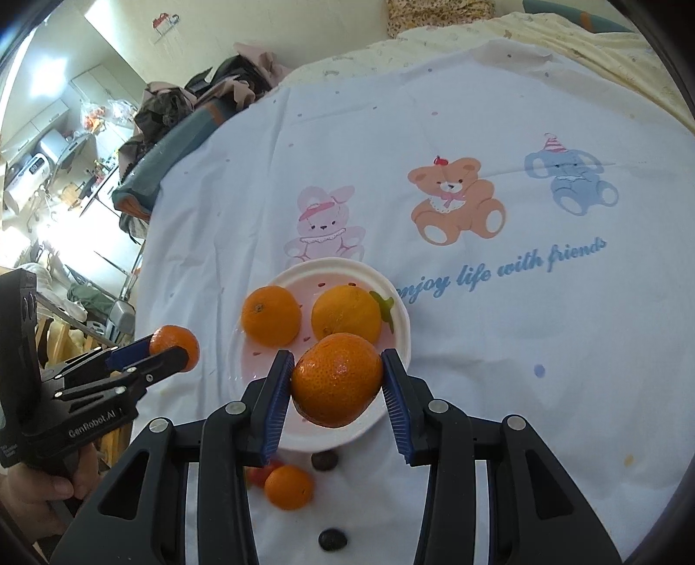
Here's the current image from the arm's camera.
Query: Depth-wise, the spot at pixel (226,372) or the spot at pixel (150,165): which comes first? Tell me briefly.
Result: The nearer one is the spot at pixel (226,372).
Query: What distance separates the spot at pixel (187,414) from the camera? Tell me briefly.
Result: 0.271 meters or so.
Query: Please report the distance between the lens and the spot at pixel (280,406). Tell me briefly.
Result: 0.086 meters, roughly.
Query: Which of the spot at pixel (288,294) and the spot at pixel (309,371) is at the greater distance from the camera? Tell me briefly.
Result: The spot at pixel (288,294).
Query: Report the depth value at the spot at pixel (402,106). Tell me briefly.
Result: I'd estimate 0.396 meters.
Query: How distant is the spot at pixel (280,406) from the spot at pixel (402,106)? Tell me briefly.
Result: I'd say 0.505 meters.
